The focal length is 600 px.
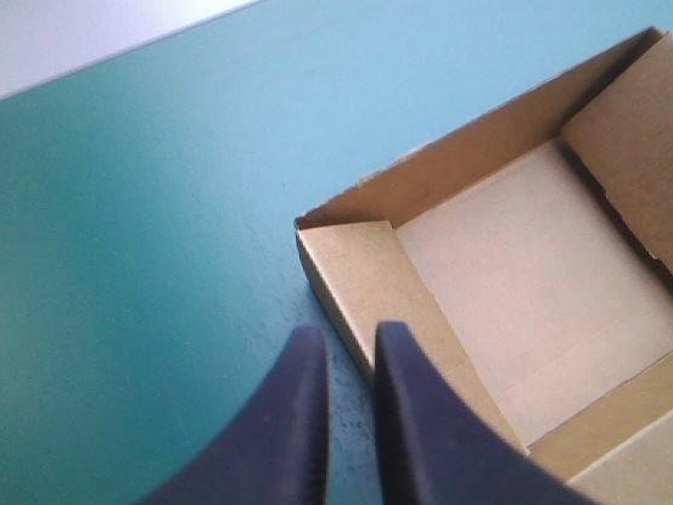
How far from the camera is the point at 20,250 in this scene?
484 mm

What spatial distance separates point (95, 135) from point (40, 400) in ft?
0.710

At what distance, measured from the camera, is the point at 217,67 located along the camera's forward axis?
20.88 inches

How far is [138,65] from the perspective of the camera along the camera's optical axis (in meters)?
0.534

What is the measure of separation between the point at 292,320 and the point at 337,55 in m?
0.242

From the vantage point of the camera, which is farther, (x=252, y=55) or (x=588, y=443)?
(x=252, y=55)

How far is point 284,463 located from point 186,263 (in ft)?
1.367

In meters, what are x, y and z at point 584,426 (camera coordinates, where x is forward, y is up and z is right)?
(0.379, -0.106, 0.152)

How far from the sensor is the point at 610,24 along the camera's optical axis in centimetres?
52.8

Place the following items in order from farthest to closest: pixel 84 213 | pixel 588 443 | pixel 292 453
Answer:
pixel 84 213, pixel 588 443, pixel 292 453

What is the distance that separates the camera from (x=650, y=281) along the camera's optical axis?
0.441 metres

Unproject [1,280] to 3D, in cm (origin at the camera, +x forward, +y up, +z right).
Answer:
(47.6, -2.1, -25.8)

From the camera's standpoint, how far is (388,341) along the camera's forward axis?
0.107m

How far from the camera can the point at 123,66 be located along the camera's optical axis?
534mm

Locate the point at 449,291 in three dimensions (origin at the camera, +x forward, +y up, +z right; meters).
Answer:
(0.444, -0.028, 0.083)

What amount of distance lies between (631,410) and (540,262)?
12.8 centimetres

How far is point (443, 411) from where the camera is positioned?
0.085 metres

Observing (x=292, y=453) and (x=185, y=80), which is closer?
(x=292, y=453)

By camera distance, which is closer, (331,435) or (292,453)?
(292,453)

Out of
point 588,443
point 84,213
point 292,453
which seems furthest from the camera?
point 84,213

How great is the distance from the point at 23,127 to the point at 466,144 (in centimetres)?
37.9

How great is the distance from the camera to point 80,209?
1.614 ft

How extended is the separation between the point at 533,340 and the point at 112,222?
33.6 cm
